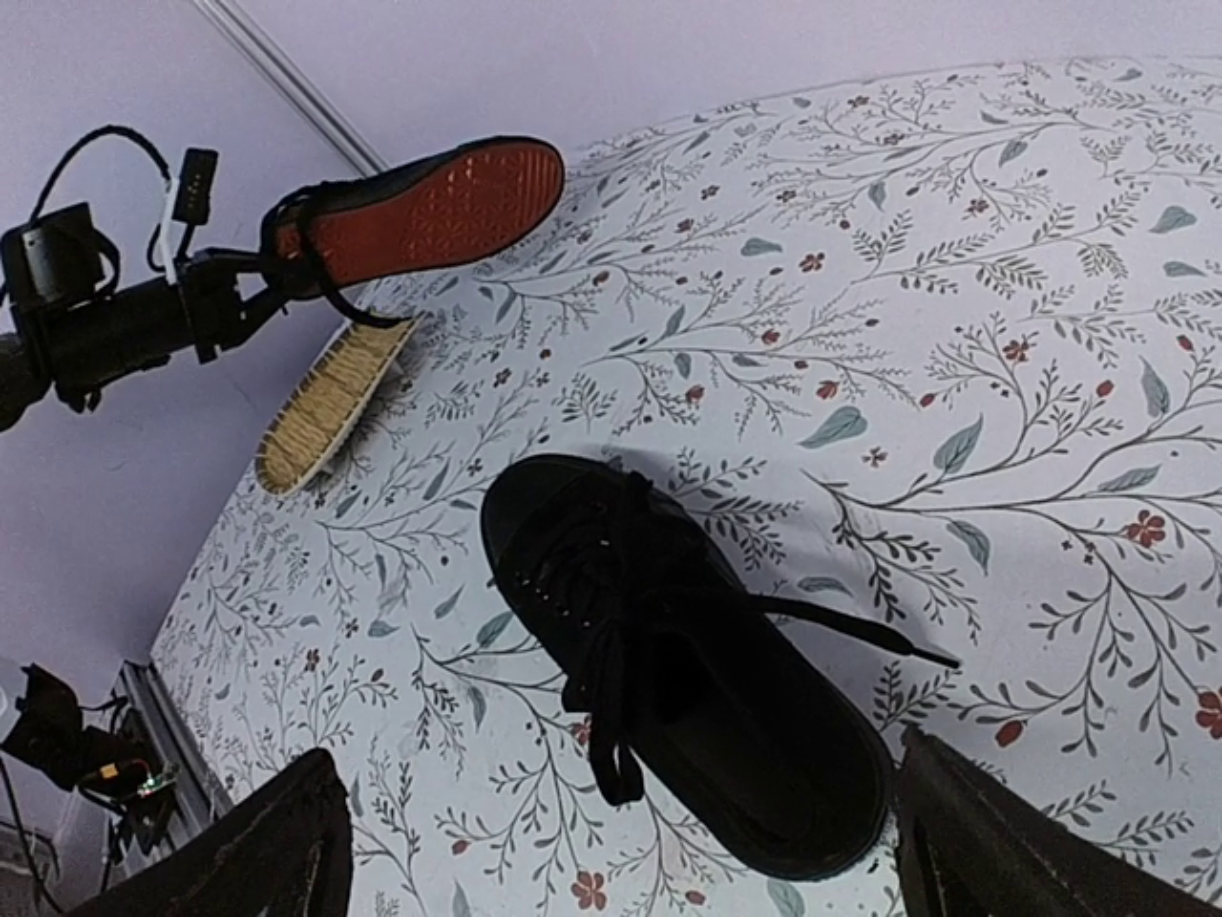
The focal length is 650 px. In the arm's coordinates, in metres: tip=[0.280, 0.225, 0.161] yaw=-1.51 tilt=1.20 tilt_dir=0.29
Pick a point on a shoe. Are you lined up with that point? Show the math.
Shoe: pixel (461, 205)
Spot straight below the gripper: (827, 834)
Gap right in the image ≈ -0.155 m
Gap up in the image ≈ 0.415 m
Image right, in the arm's axes = (cos(yaw), sin(yaw)) = (cos(-1.51), sin(-1.51)) = (0.061, -0.998)
Image up, in the arm's axes = (-sin(yaw), cos(yaw)) = (0.998, 0.061)
Move = gap right * image right + gap up * image up = -0.155 * (0.061, -0.998) + 0.415 * (0.998, 0.061) = (0.405, 0.180) m
Target = tip + move = (0.280, 0.225) + (0.405, 0.180) = (0.685, 0.405) m
Distance to move = sqrt(0.405^2 + 0.180^2) = 0.443 m
Lined up (within 0.02 m)? 0.443 >= 0.02, so no
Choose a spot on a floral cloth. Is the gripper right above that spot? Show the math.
Floral cloth: pixel (898, 323)
Spot straight below the gripper: (827, 834)
Gap right in the image ≈ 0.081 m
Gap up in the image ≈ 0.227 m
Image right, in the arm's axes = (cos(yaw), sin(yaw)) = (cos(-1.51), sin(-1.51)) = (0.061, -0.998)
Image up, in the arm's axes = (-sin(yaw), cos(yaw)) = (0.998, 0.061)
Move = gap right * image right + gap up * image up = 0.081 * (0.061, -0.998) + 0.227 * (0.998, 0.061) = (0.231, -0.067) m
Target = tip + move = (0.280, 0.225) + (0.231, -0.067) = (0.511, 0.158) m
Distance to move = sqrt(0.231^2 + (-0.067)^2) = 0.241 m
Lined up (within 0.02 m)? 0.241 >= 0.02, so no
